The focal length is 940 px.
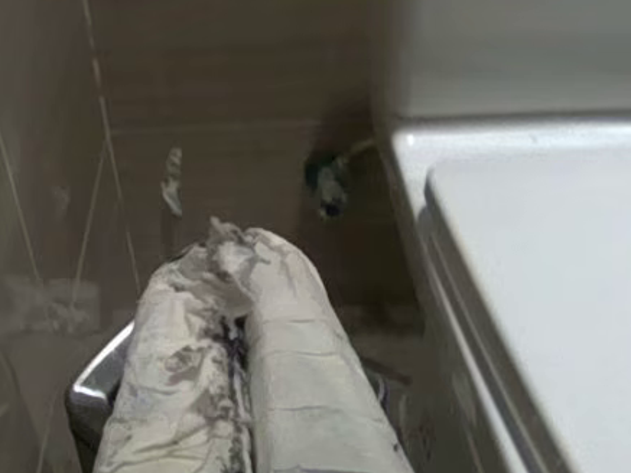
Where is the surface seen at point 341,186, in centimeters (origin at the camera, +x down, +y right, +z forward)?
(-5.7, 2.6, 110.7)

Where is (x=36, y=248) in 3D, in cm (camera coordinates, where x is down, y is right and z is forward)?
(0.7, -21.4, 71.0)

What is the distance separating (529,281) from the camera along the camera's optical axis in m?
0.59

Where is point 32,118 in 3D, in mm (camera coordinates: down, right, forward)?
(-92, -216, 711)

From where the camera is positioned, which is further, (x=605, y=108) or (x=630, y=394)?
(x=605, y=108)

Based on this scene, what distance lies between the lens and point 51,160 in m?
0.78

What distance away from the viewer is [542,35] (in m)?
0.69

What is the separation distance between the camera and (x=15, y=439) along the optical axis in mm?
607

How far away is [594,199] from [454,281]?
10.4 cm

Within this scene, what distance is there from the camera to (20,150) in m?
0.68

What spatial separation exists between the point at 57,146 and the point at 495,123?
14.08 inches

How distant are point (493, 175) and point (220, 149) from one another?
0.49 metres

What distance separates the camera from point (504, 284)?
591mm

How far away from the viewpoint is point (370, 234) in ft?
3.84

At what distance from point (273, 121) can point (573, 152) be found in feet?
1.50

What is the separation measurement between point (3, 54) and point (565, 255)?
389 mm

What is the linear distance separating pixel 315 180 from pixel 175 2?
0.27 m

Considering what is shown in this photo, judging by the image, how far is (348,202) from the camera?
44.30 inches

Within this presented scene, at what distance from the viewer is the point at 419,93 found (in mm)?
739
